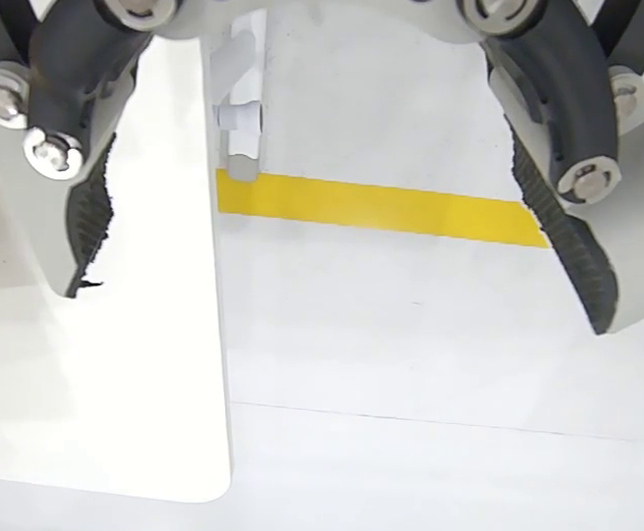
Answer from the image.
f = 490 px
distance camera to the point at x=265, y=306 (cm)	117.8
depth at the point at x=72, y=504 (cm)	168.9
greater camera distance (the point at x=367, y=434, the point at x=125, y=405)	point at x=367, y=434
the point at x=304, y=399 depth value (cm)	132.7
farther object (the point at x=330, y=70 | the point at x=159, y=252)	point at x=330, y=70
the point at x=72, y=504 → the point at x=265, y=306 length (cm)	120.7
